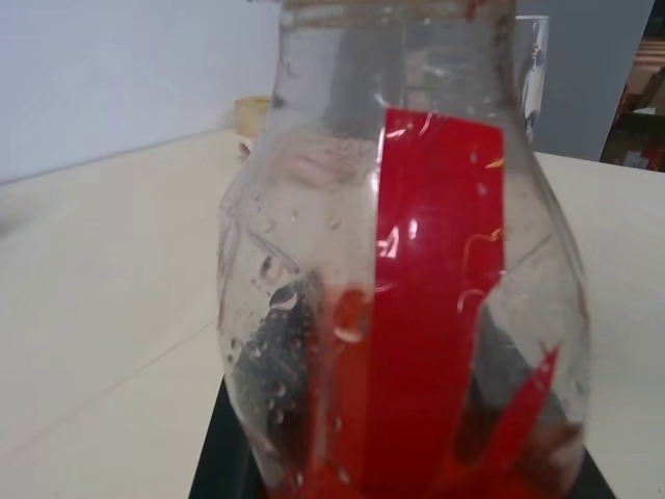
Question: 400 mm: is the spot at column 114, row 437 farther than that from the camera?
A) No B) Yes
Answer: A) No

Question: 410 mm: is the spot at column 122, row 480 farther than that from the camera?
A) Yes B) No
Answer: B) No

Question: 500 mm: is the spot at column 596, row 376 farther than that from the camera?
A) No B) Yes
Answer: A) No

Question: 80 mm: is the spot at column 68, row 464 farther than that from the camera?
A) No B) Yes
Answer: B) Yes

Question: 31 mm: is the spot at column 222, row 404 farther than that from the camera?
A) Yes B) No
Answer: A) Yes

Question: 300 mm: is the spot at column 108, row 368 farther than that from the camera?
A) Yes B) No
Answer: B) No

